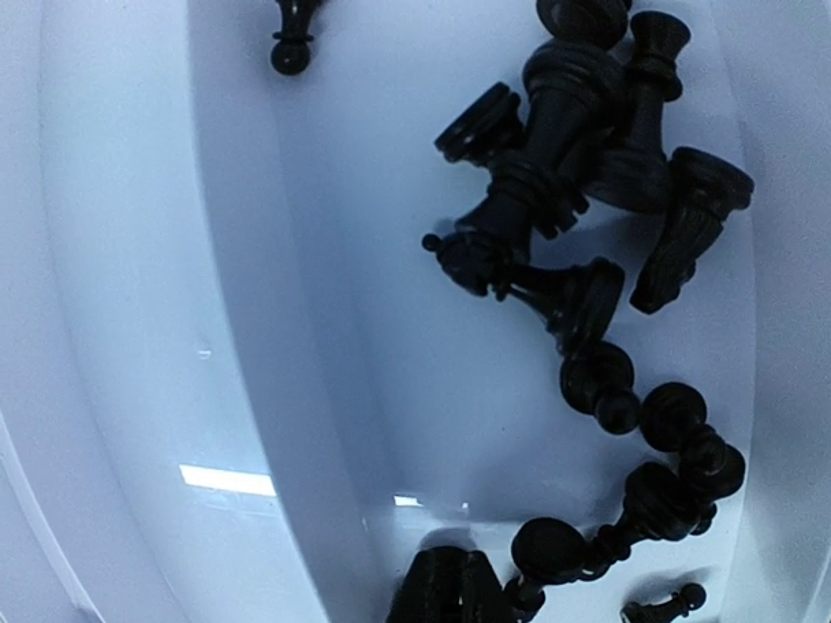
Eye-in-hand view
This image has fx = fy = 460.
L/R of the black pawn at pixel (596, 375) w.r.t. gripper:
right
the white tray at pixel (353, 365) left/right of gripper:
left
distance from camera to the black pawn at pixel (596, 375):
3 inches
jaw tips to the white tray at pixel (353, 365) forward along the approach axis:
1 inch
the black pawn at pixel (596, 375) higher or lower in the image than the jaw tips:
higher
